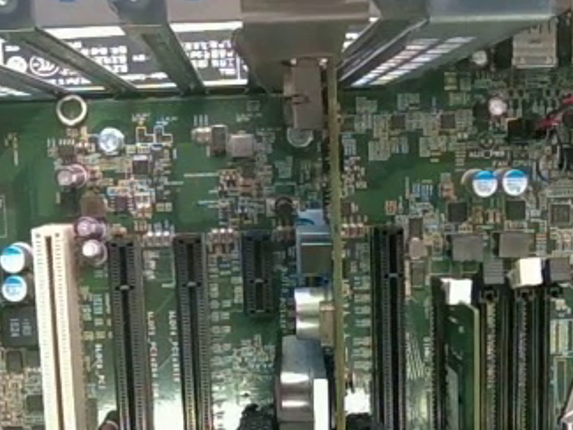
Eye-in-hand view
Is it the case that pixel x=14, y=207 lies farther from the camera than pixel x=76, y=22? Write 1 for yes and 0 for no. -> 1
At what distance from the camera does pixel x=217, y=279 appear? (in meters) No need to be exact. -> 0.22 m
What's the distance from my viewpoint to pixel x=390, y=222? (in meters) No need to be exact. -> 0.22 m
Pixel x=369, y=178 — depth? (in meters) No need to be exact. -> 0.22 m
